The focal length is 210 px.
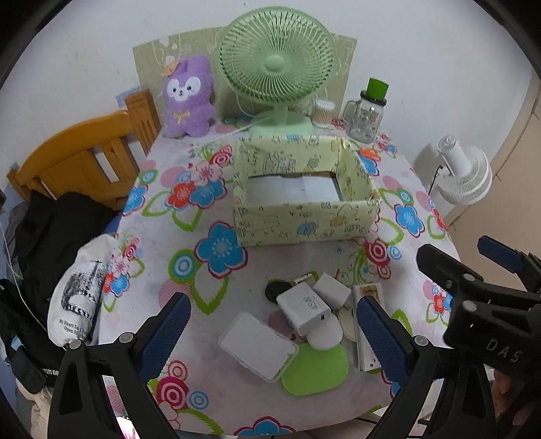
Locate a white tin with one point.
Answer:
(259,350)

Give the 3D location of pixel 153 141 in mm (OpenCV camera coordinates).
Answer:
(-362, -288, 509)

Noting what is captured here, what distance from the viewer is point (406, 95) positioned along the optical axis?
1.553 ft

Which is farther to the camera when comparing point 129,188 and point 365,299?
point 129,188

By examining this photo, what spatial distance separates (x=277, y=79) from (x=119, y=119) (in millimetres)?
475

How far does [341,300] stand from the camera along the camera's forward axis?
24.5cm

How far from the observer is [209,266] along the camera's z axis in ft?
0.984

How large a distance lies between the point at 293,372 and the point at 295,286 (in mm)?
117

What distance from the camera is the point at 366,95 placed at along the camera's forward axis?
39.5 cm

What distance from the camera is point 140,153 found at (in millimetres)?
570

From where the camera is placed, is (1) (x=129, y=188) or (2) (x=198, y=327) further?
(1) (x=129, y=188)

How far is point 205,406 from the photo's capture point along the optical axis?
0.639ft

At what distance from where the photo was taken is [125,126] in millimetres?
437

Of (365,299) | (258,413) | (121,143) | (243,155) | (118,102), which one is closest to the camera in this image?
(365,299)

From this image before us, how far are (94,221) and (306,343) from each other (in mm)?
854

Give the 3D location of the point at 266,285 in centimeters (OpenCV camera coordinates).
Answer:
(-0.8, 7.0, 28.8)

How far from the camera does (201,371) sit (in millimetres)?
221

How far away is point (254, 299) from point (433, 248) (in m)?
0.233
